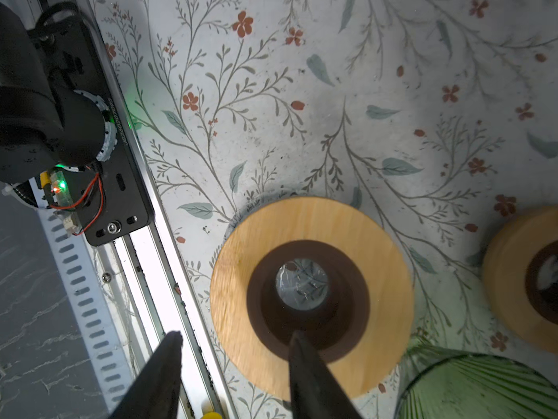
Which is nearest the camera out of pixel (524, 287) and pixel (282, 410)?
=> Pixel (524, 287).
Can you estimate how far pixel (524, 287) is from pixel (34, 321) (centimeters)?
=> Roughly 43.4 cm.
Say the depth of pixel (34, 321). In centimeters, please.
=> Roughly 25.0 cm.
